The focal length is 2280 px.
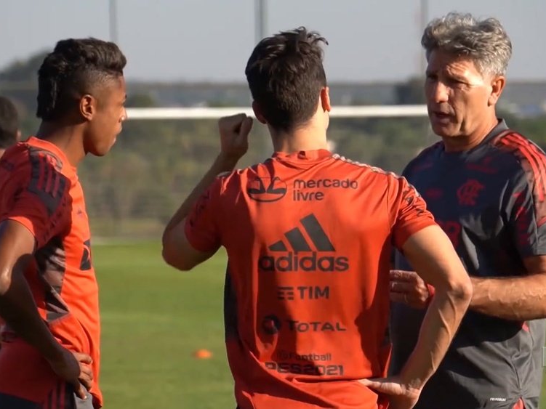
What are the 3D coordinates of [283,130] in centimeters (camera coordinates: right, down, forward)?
(3, -21, 655)

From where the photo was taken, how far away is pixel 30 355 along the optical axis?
7.56 metres

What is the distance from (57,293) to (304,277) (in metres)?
1.50

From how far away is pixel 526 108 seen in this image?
5414 centimetres

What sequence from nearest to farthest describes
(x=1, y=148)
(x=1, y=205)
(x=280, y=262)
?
(x=280, y=262), (x=1, y=205), (x=1, y=148)

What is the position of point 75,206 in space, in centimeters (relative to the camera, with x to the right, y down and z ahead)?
(-66, 1, 761)

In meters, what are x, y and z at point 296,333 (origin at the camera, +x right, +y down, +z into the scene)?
(0.06, 0.36, 6.34)

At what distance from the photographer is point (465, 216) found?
308 inches

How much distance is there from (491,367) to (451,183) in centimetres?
68

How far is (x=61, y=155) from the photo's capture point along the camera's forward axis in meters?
7.78

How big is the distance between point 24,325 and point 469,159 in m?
1.78

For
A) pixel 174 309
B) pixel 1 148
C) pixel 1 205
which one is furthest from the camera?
pixel 174 309

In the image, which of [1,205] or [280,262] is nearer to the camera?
[280,262]

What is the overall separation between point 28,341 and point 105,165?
4103cm

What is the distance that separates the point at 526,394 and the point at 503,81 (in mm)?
1163

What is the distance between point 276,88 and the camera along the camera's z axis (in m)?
6.39

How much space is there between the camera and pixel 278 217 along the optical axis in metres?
6.30

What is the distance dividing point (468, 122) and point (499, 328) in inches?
30.2

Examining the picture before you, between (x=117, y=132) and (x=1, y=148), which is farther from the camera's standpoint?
(x=1, y=148)

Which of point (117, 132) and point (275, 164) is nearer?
point (275, 164)

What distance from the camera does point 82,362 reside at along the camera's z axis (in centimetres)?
764

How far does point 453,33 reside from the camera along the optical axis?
26.6ft

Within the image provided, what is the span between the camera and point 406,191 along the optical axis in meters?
6.36
